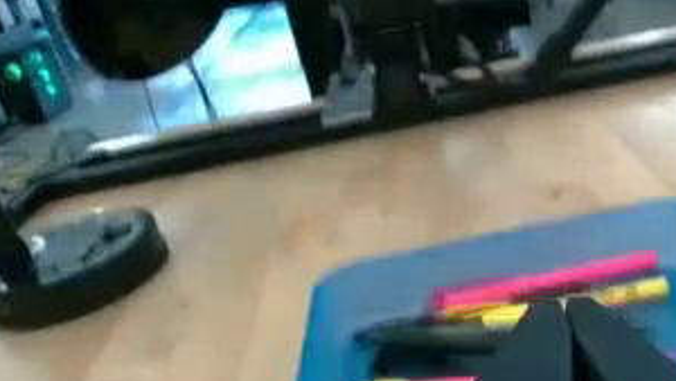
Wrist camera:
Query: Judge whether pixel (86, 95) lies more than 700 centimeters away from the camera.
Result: No
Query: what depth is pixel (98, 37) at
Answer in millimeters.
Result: 580 millimeters
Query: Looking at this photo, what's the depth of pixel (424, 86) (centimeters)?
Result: 73 centimeters
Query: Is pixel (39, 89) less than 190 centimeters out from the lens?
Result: No
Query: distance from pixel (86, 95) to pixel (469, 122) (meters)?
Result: 4.28 meters
